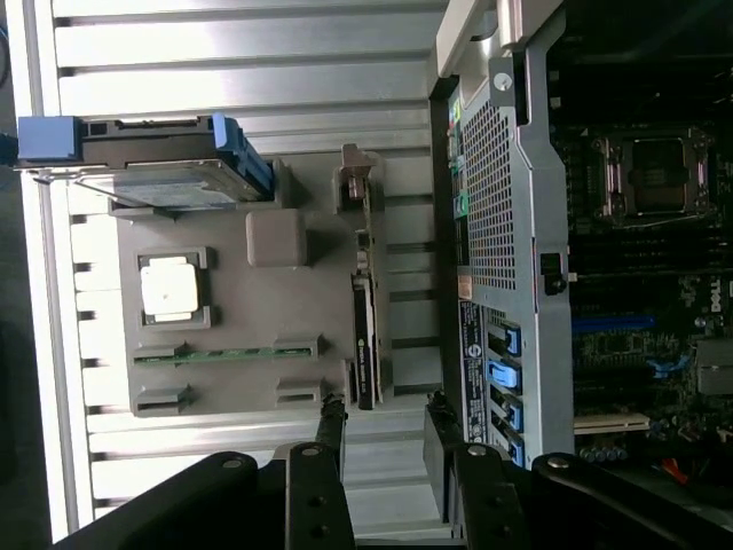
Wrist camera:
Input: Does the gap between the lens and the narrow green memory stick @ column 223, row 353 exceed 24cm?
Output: Yes.
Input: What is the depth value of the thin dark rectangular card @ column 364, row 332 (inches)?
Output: 11.7in.
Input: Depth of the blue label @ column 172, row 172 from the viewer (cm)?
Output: 23.2cm.
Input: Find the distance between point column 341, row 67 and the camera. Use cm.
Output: 37.1cm.
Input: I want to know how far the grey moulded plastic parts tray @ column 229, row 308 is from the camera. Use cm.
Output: 36.9cm.
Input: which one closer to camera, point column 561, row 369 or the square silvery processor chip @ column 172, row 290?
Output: Point column 561, row 369.
